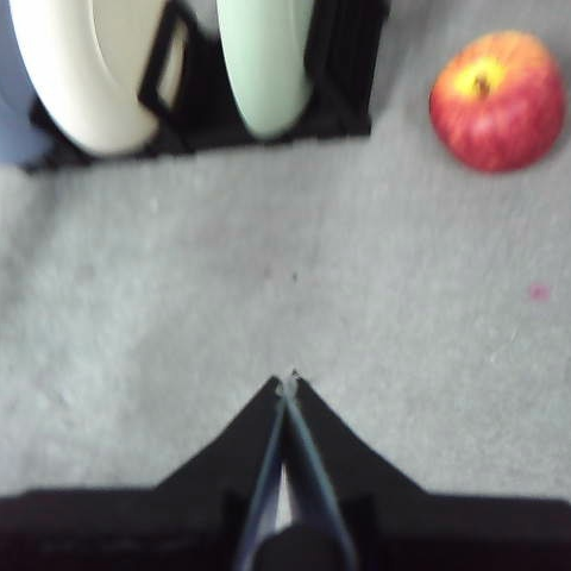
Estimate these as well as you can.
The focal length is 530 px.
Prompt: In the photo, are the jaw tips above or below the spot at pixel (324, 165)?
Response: below

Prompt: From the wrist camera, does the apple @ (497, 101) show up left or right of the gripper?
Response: right

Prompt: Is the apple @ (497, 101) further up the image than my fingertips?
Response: yes

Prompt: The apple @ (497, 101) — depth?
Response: 28.5 centimeters

